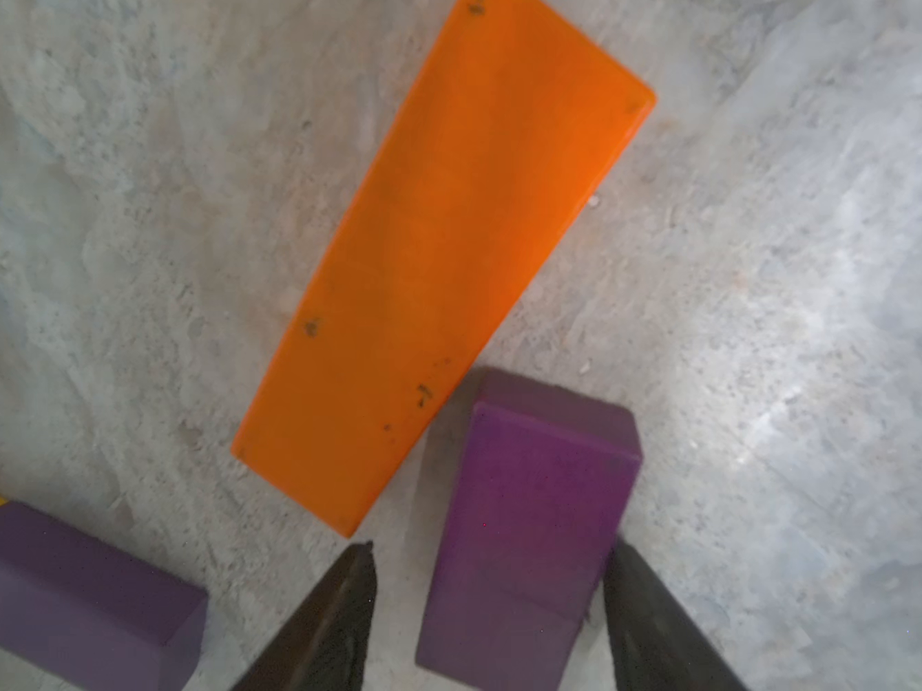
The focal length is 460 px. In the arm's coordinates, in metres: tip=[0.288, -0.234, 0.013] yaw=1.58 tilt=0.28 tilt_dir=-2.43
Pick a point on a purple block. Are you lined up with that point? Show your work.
Purple block: at (549, 514)
Spot straight below the gripper: (494, 553)
Error right in the picture: about 0.011 m
Error up in the picture: about 0.022 m
Picture right, in the arm's axes = (cos(yaw), sin(yaw)) = (cos(1.58), sin(1.58)) = (-0.009, 1.000)
Picture up, in the arm's axes = (-sin(yaw), cos(yaw)) = (-1.000, -0.009)
Move = error right * picture right + error up * picture up = 0.011 * (-0.009, 1.000) + 0.022 * (-1.000, -0.009) = (-0.022, 0.011) m
New position = tip + move = (0.288, -0.234) + (-0.022, 0.011) = (0.266, -0.223) m
Distance to move = sqrt((-0.022)^2 + 0.011^2) = 0.025 m
Lined up (within 0.02 m)? 0.025 >= 0.02, so no
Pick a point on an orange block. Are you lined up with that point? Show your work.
Orange block: at (522, 115)
Spot straight below the gripper: (494, 553)
Error right in the picture: about 0.007 m
Error up in the picture: about 0.080 m
Picture right, in the arm's axes = (cos(yaw), sin(yaw)) = (cos(1.58), sin(1.58)) = (-0.009, 1.000)
Picture up, in the arm's axes = (-sin(yaw), cos(yaw)) = (-1.000, -0.009)
Move = error right * picture right + error up * picture up = 0.007 * (-0.009, 1.000) + 0.080 * (-1.000, -0.009) = (-0.080, 0.006) m
New position = tip + move = (0.288, -0.234) + (-0.080, 0.006) = (0.208, -0.228) m
Distance to move = sqrt((-0.080)^2 + 0.006^2) = 0.080 m
Lined up (within 0.02 m)? 0.080 >= 0.02, so no
